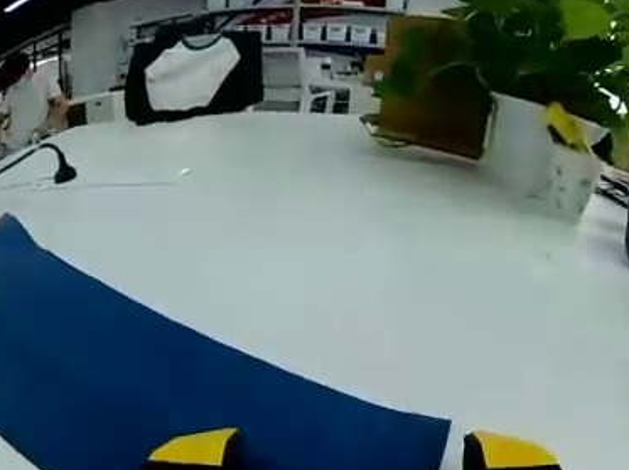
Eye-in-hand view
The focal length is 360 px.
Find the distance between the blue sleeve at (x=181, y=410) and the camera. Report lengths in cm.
13.3 cm
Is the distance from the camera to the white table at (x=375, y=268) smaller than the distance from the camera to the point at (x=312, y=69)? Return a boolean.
true
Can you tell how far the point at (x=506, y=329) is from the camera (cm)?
18.4 cm
